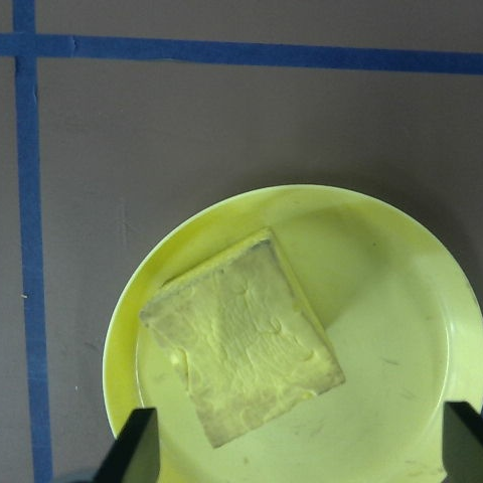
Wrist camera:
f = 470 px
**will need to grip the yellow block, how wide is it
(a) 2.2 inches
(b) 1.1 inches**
(a)

